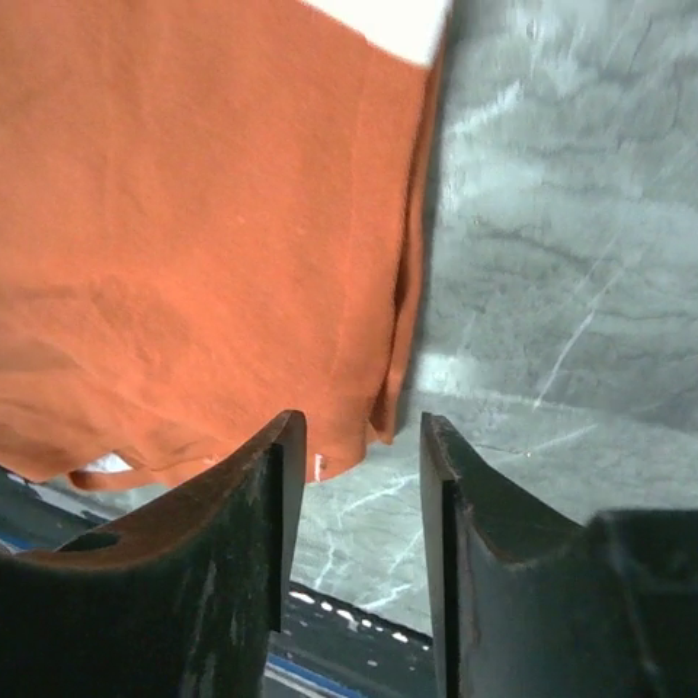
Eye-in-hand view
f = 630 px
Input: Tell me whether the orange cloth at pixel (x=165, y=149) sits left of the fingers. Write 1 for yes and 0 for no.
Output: 1
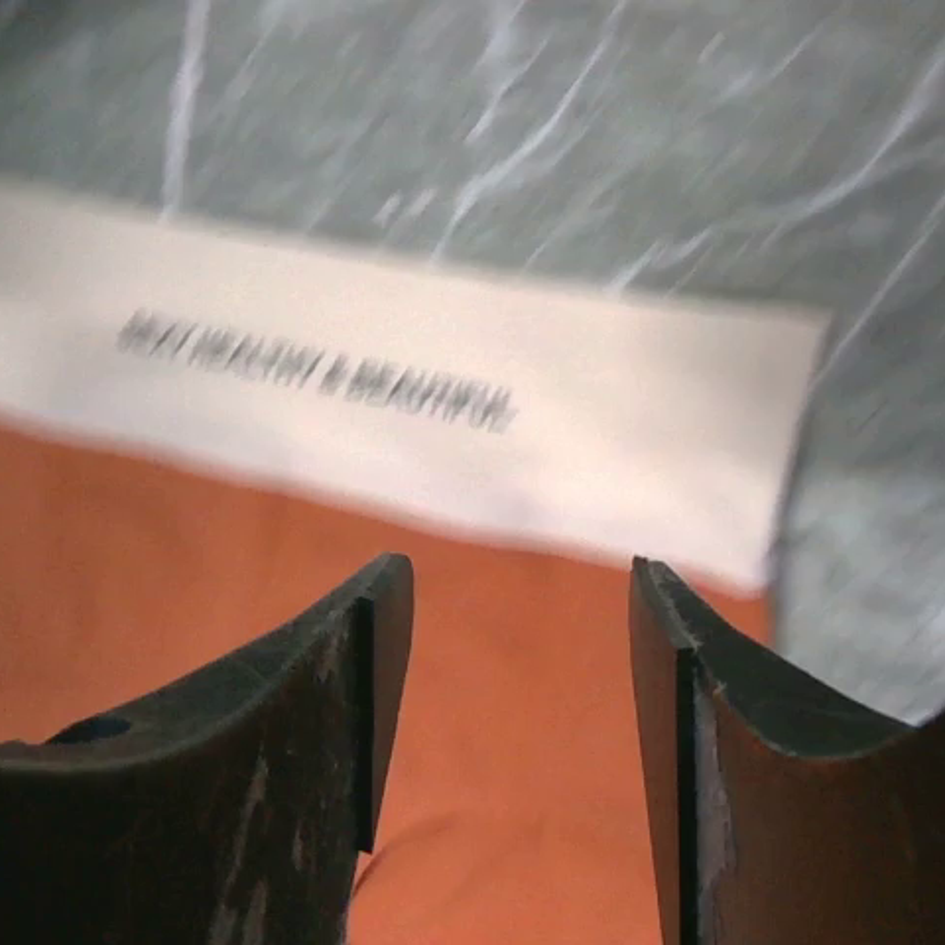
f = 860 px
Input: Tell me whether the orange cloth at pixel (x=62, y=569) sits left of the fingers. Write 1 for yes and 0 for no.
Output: 1
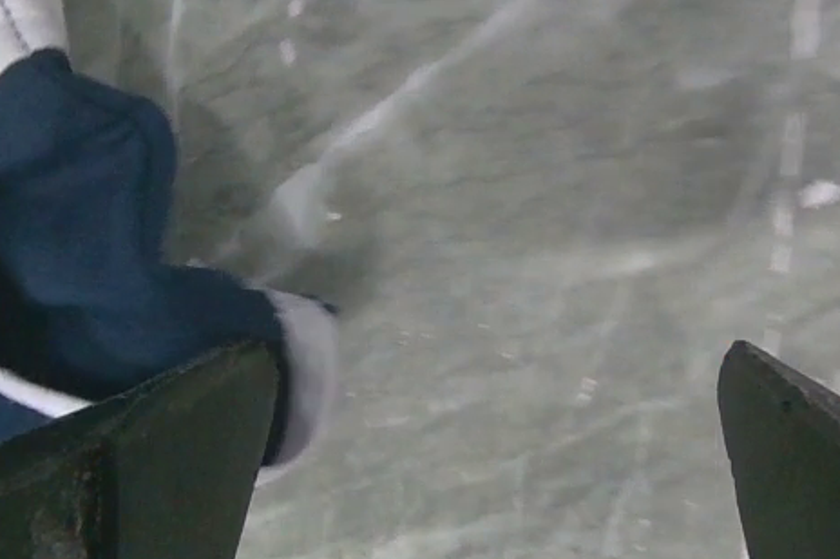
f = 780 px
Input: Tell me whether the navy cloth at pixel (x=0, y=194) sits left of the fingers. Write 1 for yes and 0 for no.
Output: 1
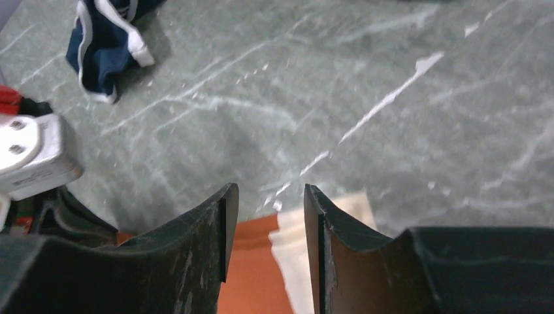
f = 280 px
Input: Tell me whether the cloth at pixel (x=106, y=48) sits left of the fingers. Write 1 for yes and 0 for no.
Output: 1
